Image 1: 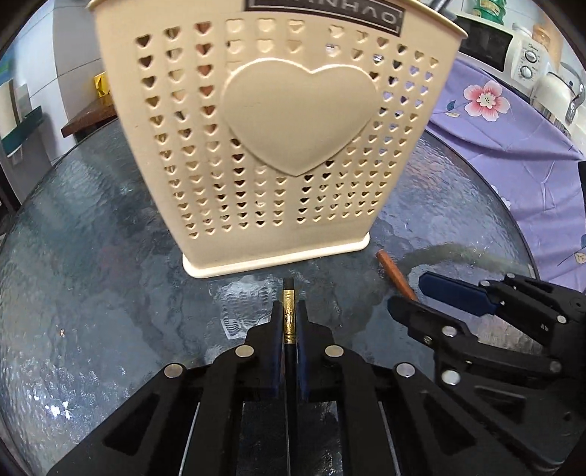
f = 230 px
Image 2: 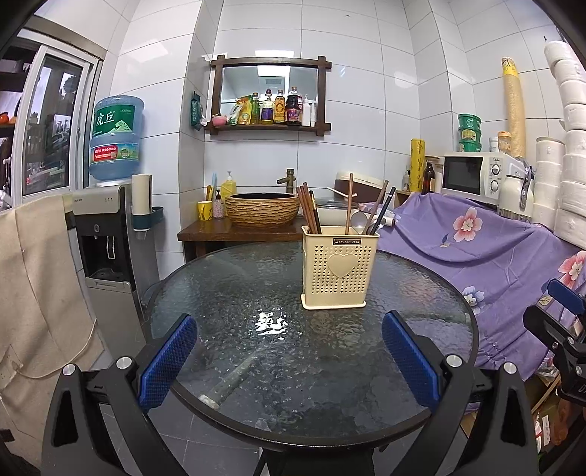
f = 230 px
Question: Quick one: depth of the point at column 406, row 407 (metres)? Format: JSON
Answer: {"estimate_m": 0.207}

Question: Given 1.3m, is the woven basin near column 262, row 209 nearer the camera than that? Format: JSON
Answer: {"estimate": true}

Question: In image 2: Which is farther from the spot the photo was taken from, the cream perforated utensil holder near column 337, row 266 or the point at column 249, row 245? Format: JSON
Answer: {"estimate": "point at column 249, row 245"}

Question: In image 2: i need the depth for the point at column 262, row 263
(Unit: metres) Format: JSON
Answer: {"estimate_m": 0.674}

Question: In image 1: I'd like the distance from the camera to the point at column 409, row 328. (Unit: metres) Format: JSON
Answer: {"estimate_m": 0.102}

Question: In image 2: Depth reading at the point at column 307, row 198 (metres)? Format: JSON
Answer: {"estimate_m": 0.447}

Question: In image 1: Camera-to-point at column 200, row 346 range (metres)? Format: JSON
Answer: {"estimate_m": 0.111}

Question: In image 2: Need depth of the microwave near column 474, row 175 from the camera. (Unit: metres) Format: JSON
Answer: {"estimate_m": 0.821}

